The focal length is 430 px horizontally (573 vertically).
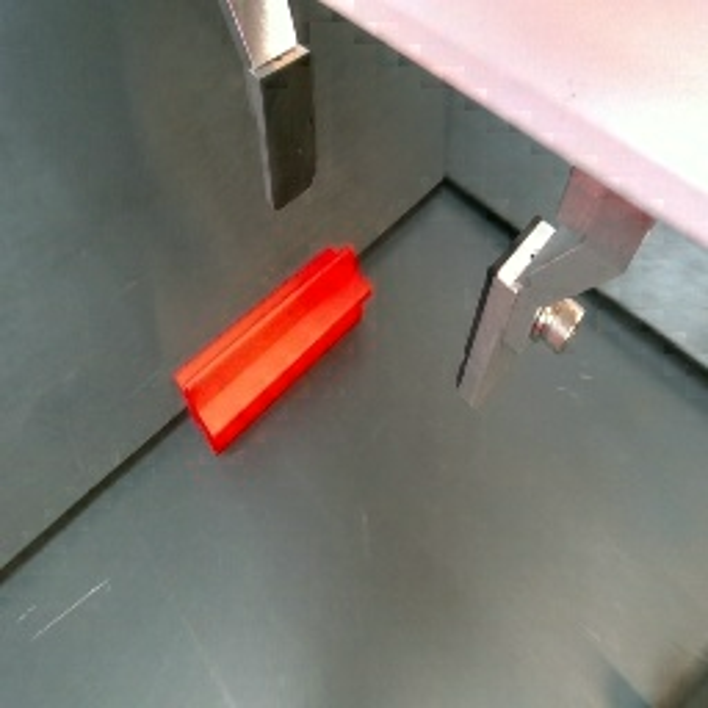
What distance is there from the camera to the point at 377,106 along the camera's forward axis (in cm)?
26.6

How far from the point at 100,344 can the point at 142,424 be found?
0.108ft

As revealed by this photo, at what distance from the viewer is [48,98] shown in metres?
0.177

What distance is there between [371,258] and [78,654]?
210 mm

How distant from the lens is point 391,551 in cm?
19.0

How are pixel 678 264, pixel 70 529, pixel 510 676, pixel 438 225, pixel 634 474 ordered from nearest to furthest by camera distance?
pixel 510 676 → pixel 70 529 → pixel 634 474 → pixel 678 264 → pixel 438 225

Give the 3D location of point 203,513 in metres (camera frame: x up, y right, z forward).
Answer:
(-0.053, -0.064, 0.196)

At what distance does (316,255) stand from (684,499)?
0.677 feet

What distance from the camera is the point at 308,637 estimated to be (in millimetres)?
174

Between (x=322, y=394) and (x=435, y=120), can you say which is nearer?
(x=322, y=394)

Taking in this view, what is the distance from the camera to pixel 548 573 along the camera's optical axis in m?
0.188

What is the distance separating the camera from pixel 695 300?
0.234 m

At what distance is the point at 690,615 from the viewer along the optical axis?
18.1cm

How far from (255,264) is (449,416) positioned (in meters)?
0.117

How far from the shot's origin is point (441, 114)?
0.295m

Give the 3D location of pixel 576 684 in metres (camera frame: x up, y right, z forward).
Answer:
(-0.097, 0.091, 0.168)

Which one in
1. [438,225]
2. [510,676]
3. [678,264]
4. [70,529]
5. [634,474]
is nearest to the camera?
[510,676]

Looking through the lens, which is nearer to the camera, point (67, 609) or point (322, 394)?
point (67, 609)

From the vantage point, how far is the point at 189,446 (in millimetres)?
211

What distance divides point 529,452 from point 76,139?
23.4 centimetres

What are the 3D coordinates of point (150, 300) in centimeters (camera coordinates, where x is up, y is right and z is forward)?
(2.0, -9.1, 20.1)

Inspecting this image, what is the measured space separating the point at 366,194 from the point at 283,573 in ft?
0.556

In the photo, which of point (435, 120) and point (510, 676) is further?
point (435, 120)
